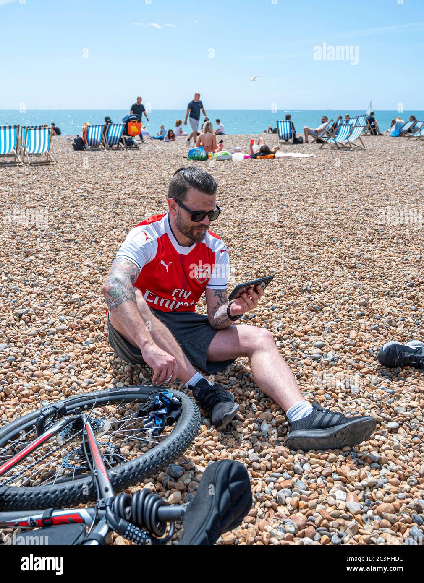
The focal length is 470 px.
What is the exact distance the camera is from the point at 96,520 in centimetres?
161

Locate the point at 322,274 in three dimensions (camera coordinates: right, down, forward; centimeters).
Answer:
(112, -17, 473)

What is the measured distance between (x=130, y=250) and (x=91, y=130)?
12.3 metres

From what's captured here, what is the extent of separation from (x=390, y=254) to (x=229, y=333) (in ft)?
10.4

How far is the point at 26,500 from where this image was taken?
5.97ft

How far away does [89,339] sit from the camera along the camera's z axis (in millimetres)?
3461

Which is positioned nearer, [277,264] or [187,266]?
[187,266]

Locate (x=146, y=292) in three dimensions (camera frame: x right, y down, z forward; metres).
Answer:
(-0.41, 0.01, 2.92)

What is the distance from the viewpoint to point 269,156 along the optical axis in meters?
12.7

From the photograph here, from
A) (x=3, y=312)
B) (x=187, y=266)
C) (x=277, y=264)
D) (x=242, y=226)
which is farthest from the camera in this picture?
(x=242, y=226)

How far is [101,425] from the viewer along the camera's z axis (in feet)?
7.89

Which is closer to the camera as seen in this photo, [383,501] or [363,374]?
[383,501]

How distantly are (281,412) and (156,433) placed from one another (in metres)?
0.73

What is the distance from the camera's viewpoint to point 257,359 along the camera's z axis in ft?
8.87

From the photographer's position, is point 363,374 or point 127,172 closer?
point 363,374

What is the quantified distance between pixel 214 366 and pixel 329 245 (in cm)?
316

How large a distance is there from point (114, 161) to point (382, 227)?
293 inches

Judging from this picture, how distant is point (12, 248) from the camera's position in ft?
17.0

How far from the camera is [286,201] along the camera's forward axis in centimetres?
762

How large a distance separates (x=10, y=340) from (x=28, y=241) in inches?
91.4

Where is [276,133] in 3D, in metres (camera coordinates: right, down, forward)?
(3.38, -8.28, 24.52)

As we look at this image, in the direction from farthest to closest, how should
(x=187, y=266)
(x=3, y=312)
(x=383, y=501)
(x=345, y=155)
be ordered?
1. (x=345, y=155)
2. (x=3, y=312)
3. (x=187, y=266)
4. (x=383, y=501)

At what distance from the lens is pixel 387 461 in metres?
2.31
